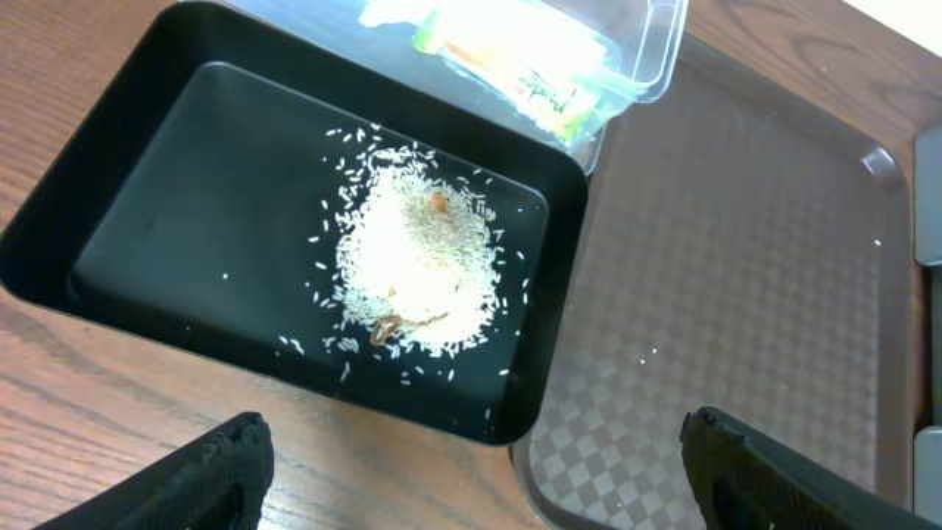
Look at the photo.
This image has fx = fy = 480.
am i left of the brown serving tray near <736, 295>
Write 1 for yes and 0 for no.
1

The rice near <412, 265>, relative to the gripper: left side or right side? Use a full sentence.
Relative to the end effector, the rice near <412, 265> falls on the left.

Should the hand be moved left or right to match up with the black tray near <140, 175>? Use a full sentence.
Relative to my fingers, the black tray near <140, 175> is on my left.

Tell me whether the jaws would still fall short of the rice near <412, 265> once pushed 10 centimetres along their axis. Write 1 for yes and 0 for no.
1

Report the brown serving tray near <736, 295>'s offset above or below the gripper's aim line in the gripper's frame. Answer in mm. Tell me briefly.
It's 110 millimetres down in the gripper's frame.

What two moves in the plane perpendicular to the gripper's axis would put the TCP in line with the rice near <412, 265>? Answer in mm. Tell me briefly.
The gripper should go 38 millimetres left and 58 millimetres down.

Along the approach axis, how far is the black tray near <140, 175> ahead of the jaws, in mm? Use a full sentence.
Along the tool axis, the black tray near <140, 175> sits beyond the tool tip by 198 millimetres.

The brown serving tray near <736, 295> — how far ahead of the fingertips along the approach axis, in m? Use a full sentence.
The approach-axis offset between the TCP and the brown serving tray near <736, 295> is 0.251 metres.

